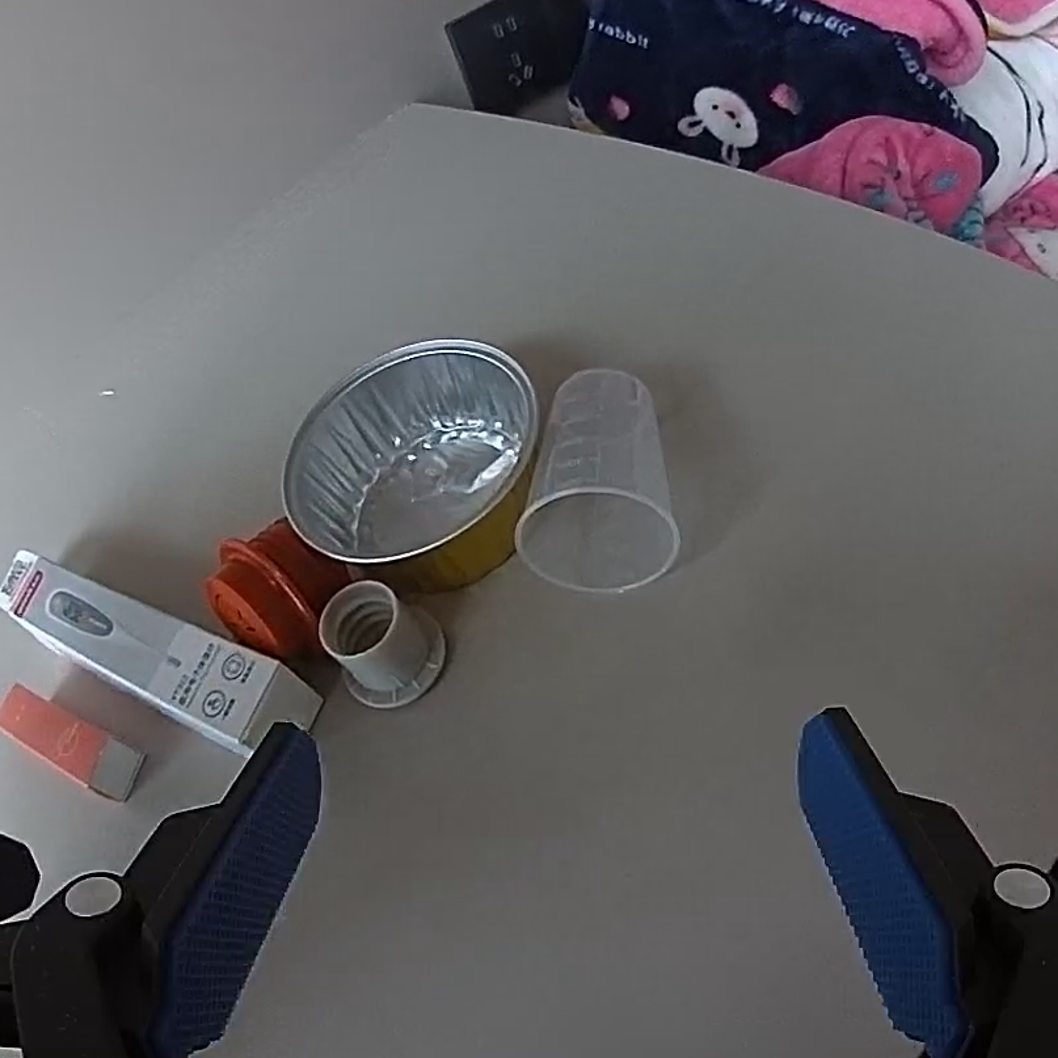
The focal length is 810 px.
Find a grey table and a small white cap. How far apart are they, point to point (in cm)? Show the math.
Grey table: pixel (822, 496), depth ≈ 22.7 cm
Small white cap: pixel (386, 646), depth ≈ 20.6 cm
Difference in the image plane ≈ 12.9 cm
Depth difference = 22.7 - 20.6 = 2.1 cm
Straight-line distance = √(difference in the image plane² + depth difference²) = √(12.9² + 2.1²) = 13.1 cm
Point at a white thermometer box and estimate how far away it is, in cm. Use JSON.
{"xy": [154, 646], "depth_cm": 22.4}
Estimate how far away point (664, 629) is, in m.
0.216
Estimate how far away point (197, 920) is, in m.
0.071
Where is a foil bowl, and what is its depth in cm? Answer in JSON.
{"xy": [412, 463], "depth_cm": 27.7}
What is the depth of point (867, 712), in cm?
18.9
